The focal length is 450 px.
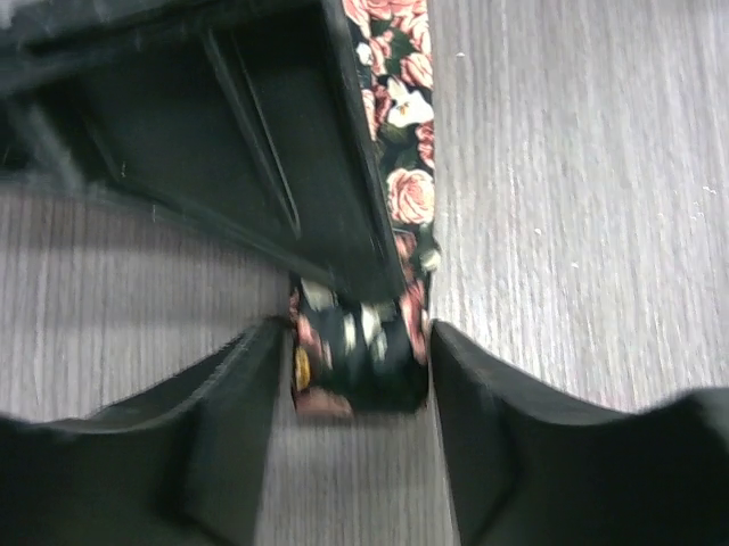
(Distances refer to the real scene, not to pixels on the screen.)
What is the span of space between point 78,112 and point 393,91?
0.087m

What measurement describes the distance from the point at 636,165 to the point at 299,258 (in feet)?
0.469

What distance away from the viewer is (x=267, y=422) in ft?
0.417

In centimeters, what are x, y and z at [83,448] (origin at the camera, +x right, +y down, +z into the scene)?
(-2.8, 1.8, 4.5)

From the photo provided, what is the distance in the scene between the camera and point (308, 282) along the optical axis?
0.386 ft

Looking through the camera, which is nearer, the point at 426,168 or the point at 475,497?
the point at 475,497

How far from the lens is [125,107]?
0.275 ft

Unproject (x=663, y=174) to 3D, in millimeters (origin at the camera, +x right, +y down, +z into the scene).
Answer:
(116, -39, 173)

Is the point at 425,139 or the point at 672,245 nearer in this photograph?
the point at 425,139

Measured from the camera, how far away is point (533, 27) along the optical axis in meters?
0.177

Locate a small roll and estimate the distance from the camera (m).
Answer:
(359, 353), 0.123 m

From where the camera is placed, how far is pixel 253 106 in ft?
0.284

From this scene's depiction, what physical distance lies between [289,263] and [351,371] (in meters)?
0.036

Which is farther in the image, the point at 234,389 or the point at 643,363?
the point at 643,363

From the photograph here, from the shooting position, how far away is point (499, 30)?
176 mm

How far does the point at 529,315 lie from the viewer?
0.527ft

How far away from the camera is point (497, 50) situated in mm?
174

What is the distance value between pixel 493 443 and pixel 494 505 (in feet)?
0.037
